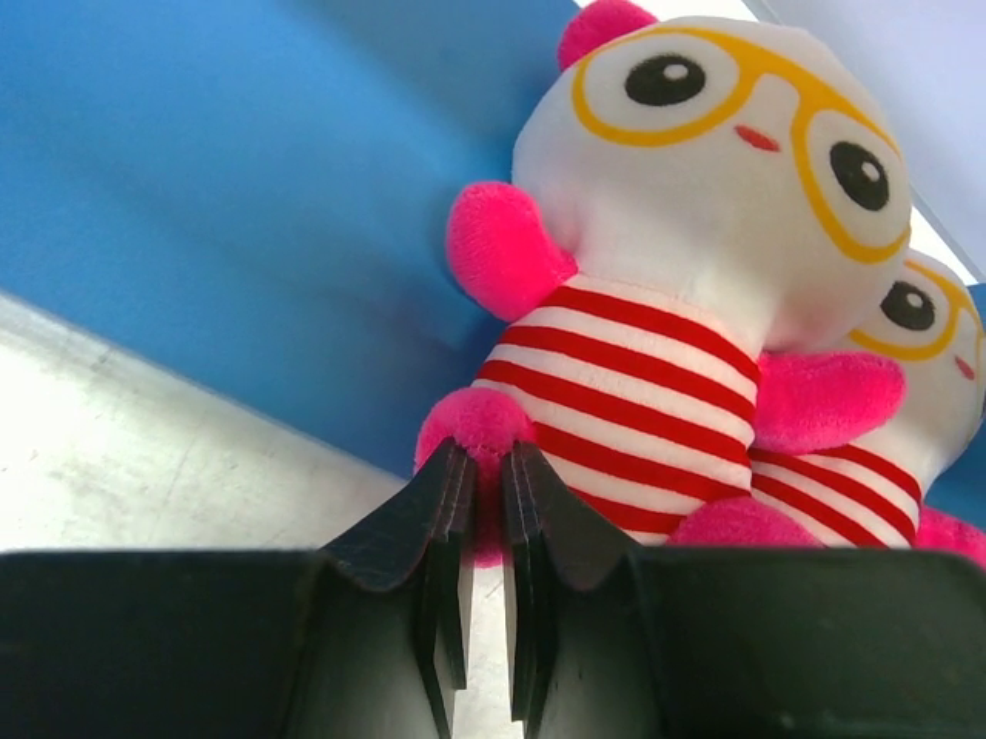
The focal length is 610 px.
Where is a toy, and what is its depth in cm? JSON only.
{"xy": [710, 177], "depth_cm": 16.1}
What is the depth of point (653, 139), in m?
0.166
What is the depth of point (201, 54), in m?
0.167
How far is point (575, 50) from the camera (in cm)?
20.9
